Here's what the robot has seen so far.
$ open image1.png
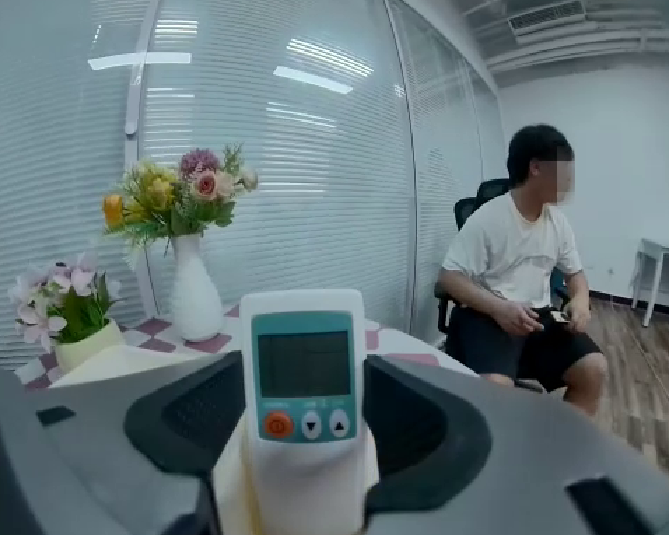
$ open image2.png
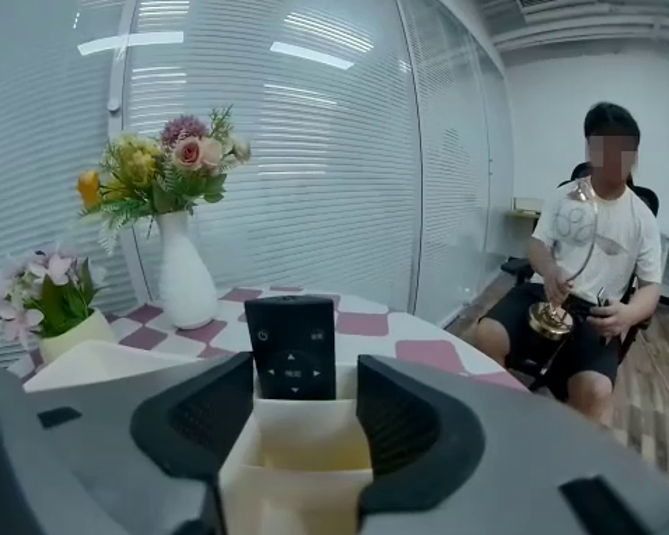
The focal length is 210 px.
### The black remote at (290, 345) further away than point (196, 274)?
no

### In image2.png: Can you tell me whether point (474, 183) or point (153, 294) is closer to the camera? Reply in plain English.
Point (153, 294), by the look of it.

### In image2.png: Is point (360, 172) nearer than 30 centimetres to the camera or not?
no

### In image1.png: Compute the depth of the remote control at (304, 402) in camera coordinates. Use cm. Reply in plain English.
8.3 centimetres.

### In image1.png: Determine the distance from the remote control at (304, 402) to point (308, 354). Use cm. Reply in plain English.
2.1 centimetres

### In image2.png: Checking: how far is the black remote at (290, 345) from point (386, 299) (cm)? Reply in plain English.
Straight line: 91.3 centimetres.

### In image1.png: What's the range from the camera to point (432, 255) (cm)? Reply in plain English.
Approximately 115.5 centimetres.

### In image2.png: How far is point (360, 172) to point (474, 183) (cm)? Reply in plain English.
Around 112.0 centimetres, point to point.

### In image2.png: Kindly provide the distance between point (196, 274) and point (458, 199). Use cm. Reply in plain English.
The distance is about 138.4 centimetres.

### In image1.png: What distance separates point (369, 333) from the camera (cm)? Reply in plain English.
Depth: 39.7 centimetres.

